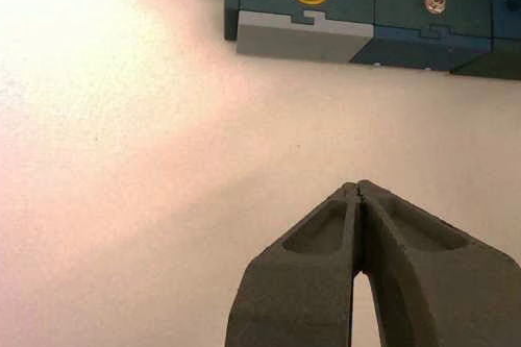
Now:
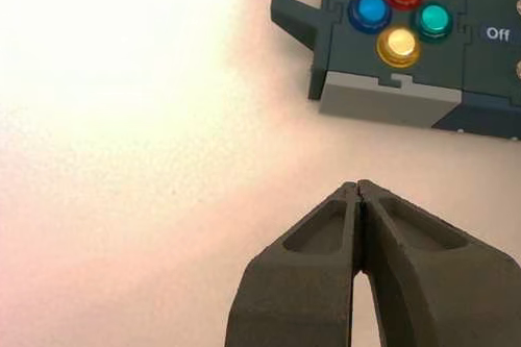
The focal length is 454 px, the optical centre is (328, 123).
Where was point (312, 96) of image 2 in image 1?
[227, 36]
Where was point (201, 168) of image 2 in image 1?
[120, 115]
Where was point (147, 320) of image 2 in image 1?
[81, 267]
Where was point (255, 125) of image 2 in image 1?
[173, 69]
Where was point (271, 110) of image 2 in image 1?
[188, 53]
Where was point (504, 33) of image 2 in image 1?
out of view
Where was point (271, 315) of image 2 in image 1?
on the gripper
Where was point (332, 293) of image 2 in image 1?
on the gripper
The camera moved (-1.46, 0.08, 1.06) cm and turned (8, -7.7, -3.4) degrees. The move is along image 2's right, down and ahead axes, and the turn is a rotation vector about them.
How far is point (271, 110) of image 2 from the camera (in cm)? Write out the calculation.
In image 1: (188, 53)
Lens distortion: small
Corrected for the turn = (188, 53) rotated by (-8, 7.7, 3.4) degrees = (256, 112)
Disparity in x = 256 - 271 = -15 px
Pixels from centre = 256 - 328 = -72 px
Depth = (focal length * move right - pixels from centre * move ahead) / disparity = (454 * (-1.46) - (-72) * 1.06) / (-15) = (-662.84 - (-76.32)) / (-15) = -586.52 / (-15) = 39.1 cm
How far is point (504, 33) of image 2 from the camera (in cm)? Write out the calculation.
In image 1: out of view, so can't triangulate
Depth by eye ≈ 34.5 cm
